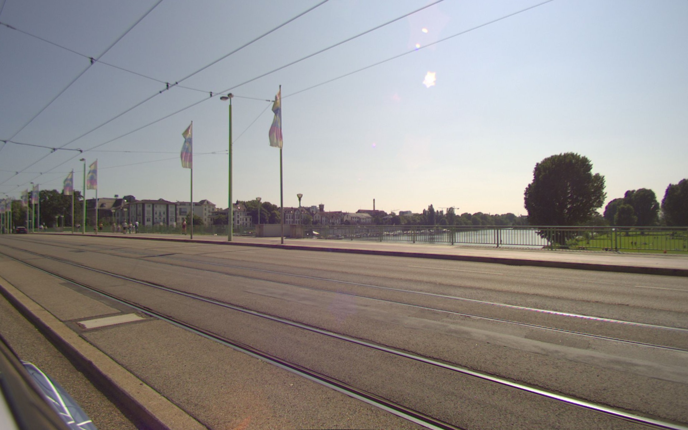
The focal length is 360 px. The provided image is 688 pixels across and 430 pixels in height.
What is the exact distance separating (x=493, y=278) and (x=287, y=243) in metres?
16.5

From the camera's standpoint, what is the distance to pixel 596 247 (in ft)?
51.8

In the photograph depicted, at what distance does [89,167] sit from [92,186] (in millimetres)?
2480

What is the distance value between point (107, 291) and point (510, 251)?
50.5 ft

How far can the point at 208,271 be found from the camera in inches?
420

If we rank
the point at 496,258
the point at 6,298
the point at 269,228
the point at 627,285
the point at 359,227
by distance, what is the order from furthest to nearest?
1. the point at 269,228
2. the point at 359,227
3. the point at 496,258
4. the point at 627,285
5. the point at 6,298

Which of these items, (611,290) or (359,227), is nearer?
(611,290)

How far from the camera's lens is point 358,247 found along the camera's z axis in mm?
19444

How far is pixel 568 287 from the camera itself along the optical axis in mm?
8020

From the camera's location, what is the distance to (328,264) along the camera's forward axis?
13132 mm

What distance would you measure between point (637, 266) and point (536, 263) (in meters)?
2.74

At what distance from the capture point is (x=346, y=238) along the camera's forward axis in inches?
995

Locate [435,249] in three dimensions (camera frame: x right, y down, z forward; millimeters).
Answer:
(4741, 1705, 17431)

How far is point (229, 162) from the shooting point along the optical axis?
2670cm

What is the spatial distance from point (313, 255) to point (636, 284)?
1192cm

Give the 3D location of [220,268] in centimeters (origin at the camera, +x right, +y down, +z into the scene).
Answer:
(-365, 164, 1106)

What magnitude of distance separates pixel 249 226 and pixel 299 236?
22.6ft

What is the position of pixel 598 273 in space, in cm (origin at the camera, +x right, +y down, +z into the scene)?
(758, 171, 1042)

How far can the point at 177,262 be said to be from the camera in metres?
13.0

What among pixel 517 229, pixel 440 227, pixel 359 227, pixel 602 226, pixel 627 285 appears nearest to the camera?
pixel 627 285

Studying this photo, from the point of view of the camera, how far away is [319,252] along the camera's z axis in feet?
63.9

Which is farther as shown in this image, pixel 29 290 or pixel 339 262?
pixel 339 262

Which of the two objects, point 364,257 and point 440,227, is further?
point 440,227
